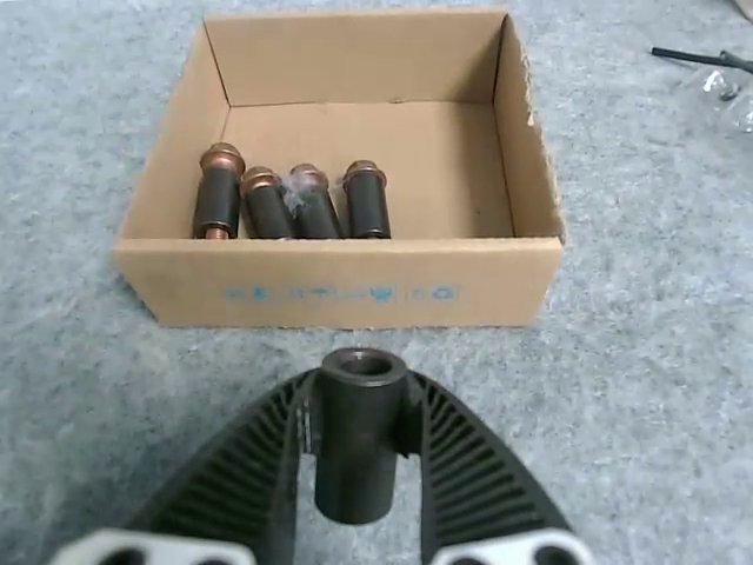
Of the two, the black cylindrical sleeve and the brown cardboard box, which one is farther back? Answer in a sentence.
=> It would be the brown cardboard box.
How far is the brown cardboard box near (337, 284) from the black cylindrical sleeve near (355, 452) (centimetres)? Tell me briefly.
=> Straight line: 8.1 cm.
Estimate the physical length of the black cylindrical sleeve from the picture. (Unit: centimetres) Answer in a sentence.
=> My estimate is 4.0 cm.
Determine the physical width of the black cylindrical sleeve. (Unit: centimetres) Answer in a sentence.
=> I'd say 1.6 cm.
